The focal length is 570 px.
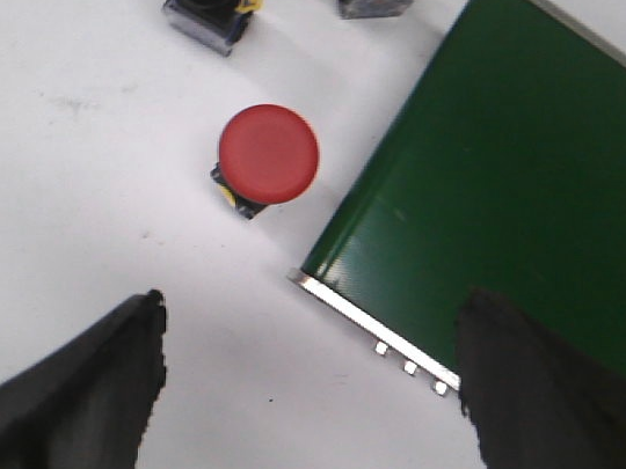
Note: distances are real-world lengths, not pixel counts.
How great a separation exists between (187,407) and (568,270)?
7.15 inches

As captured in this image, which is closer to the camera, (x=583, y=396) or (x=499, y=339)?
(x=583, y=396)

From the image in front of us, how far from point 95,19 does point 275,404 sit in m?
0.210

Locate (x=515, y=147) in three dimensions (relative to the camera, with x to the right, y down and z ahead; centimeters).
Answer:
(8.3, -3.6, 23.3)

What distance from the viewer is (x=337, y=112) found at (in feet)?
0.962

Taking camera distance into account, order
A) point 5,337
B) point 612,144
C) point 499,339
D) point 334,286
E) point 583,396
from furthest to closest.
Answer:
point 5,337
point 612,144
point 334,286
point 499,339
point 583,396

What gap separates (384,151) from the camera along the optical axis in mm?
230

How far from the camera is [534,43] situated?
0.778 ft

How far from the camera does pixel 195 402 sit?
0.907ft

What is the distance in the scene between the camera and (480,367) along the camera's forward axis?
0.113 metres

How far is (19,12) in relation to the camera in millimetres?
274

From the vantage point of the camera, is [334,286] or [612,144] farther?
[612,144]

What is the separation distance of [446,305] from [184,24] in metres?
0.179

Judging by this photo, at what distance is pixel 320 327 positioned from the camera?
287mm

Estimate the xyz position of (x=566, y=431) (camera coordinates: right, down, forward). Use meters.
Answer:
(0.035, 0.027, 0.081)

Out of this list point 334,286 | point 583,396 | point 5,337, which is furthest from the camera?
point 5,337

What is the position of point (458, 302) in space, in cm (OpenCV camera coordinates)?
(5.7, 2.7, 22.6)

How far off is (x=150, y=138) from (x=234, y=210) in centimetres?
5.5

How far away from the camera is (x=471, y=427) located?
29.6 cm

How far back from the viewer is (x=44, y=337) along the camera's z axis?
26.8 centimetres

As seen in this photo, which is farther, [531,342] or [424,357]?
[424,357]

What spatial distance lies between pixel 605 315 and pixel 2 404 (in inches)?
8.90

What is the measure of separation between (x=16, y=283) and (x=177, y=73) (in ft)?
0.412
